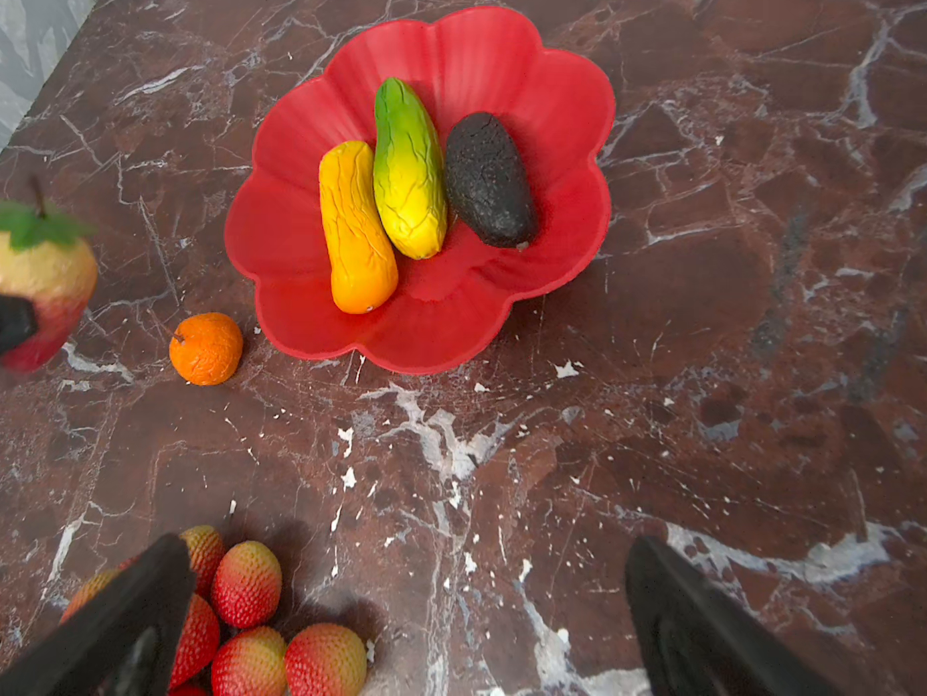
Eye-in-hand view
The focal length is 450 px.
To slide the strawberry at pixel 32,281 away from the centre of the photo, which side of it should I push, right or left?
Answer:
Right.
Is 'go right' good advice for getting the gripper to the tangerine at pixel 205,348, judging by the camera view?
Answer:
No.
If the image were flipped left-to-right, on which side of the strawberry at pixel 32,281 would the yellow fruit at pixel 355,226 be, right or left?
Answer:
Left.
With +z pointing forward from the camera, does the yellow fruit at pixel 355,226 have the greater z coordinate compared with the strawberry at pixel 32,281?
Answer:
Yes.
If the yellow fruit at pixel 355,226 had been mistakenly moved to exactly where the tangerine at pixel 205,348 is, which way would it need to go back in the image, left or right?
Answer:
Right.
